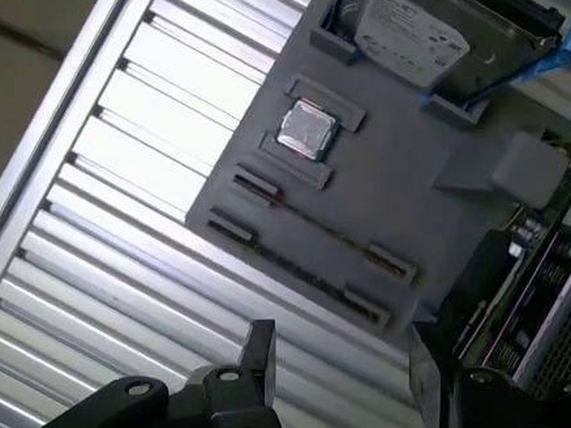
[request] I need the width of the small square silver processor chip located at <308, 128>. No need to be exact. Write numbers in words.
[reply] Thirty-four millimetres
